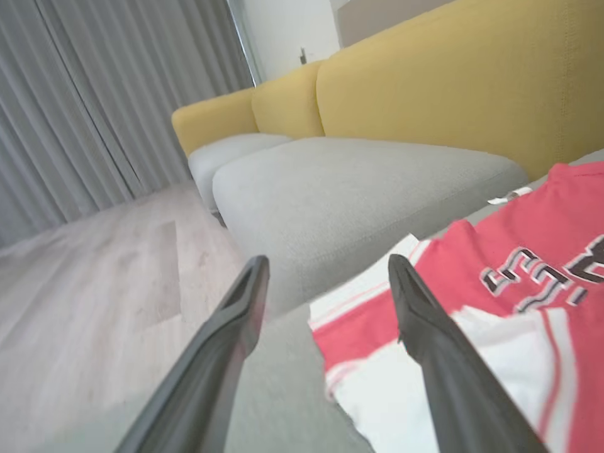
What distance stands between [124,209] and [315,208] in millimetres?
2838

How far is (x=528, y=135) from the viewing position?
60.4 cm

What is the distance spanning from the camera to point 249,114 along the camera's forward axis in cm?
251.4

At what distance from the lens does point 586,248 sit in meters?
0.237

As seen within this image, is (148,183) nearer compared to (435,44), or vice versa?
(435,44)

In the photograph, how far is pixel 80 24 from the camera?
2.702 metres

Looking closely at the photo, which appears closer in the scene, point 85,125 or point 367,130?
point 367,130

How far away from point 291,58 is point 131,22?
1666 millimetres

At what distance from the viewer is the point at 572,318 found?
0.537 feet

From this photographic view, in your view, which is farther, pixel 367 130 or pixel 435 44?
pixel 367 130

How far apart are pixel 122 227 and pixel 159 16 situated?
1999mm

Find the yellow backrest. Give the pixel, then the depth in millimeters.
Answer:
(478, 82), 670 millimeters

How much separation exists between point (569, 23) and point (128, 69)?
333.4 cm

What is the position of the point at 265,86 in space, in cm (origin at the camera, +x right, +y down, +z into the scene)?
(-24.2, -94.9, 213.5)

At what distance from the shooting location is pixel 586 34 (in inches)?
19.39

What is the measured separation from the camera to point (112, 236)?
7.048 feet

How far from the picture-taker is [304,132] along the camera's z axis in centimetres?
168.8

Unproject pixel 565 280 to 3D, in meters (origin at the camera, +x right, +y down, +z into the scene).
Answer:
(0.192, 0.039, 0.203)
